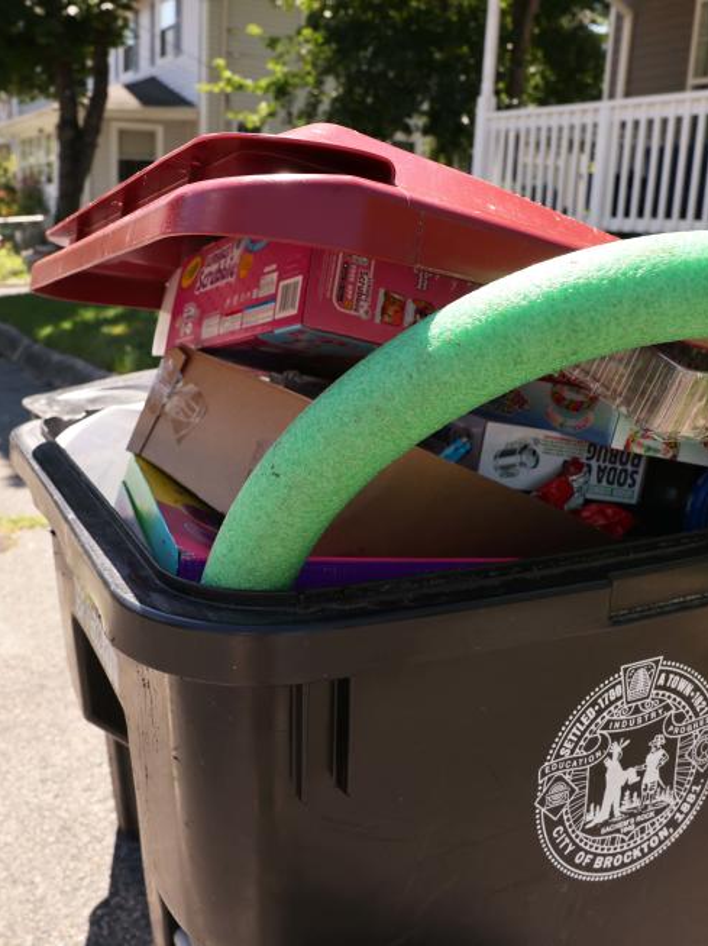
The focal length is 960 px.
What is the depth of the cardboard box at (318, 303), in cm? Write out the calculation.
Opposite edges: (167, 292), (474, 286)
Actual span ~ 37.6 cm
Span in the image = sqrt((474 - 167)**2 + (292 - 286)**2) = 307 px
Depth = focal length * actual span / span in the image = 960 * 37.6 / 307 = 117.6 cm
